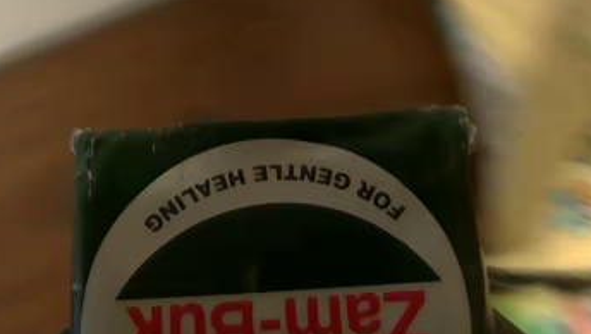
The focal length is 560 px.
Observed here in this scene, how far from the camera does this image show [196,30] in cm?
28.5

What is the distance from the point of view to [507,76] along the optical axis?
237 millimetres

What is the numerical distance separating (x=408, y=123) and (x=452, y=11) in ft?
0.629

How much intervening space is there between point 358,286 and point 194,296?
22mm

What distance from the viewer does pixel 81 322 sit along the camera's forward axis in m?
0.076

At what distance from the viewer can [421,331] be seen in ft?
0.252

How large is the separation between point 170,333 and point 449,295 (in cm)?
3.8

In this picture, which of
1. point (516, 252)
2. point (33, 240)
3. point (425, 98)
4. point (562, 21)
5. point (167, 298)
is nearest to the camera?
point (167, 298)

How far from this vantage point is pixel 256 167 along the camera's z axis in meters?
0.079

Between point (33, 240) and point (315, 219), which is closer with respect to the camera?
point (315, 219)

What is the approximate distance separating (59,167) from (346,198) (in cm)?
21.7

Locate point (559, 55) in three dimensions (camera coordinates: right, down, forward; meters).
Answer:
(0.101, -0.043, 0.220)

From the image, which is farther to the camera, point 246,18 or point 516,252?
point 246,18

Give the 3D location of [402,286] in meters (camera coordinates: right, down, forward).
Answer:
(0.015, 0.016, 0.078)

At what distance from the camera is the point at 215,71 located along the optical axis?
27.9cm

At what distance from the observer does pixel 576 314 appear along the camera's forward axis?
22.8cm

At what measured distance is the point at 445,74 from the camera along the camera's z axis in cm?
28.7
